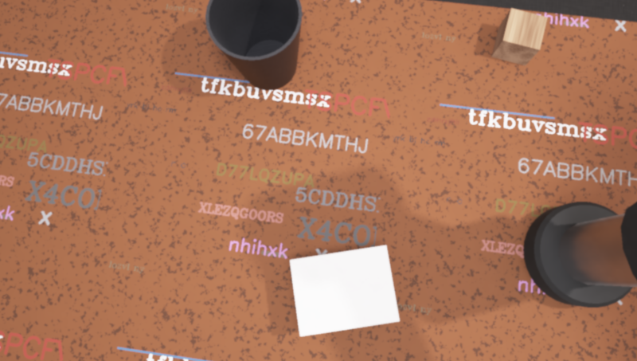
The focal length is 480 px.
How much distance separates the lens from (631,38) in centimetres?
52.7

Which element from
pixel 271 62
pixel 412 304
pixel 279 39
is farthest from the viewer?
pixel 279 39

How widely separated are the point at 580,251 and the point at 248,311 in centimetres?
31.5

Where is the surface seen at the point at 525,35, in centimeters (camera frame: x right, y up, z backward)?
(21.5, 15.0, -49.1)

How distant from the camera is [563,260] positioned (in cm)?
44.5

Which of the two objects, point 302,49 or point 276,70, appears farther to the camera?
point 302,49

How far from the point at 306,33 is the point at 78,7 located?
27.1 centimetres

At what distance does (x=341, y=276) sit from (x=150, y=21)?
0.365 metres

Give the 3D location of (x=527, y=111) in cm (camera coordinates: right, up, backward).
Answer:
(22.7, 7.4, -51.5)

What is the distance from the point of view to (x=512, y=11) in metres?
0.497

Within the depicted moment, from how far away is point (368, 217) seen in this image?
19.68 inches

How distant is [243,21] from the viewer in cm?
49.5

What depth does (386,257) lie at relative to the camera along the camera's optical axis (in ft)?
1.453

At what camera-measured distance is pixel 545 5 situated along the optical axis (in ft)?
3.998

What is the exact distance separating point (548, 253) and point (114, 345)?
1.432 feet

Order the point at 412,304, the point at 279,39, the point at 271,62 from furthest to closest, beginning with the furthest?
the point at 279,39 → the point at 412,304 → the point at 271,62

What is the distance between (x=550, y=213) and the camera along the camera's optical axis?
46.2 cm

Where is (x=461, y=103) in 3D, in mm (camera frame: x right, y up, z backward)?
(156, 84, -520)

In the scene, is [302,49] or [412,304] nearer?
[412,304]

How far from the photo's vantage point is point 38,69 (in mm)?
546

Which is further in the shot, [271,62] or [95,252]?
[95,252]

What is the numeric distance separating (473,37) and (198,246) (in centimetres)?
37.9

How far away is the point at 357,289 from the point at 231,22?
290 millimetres
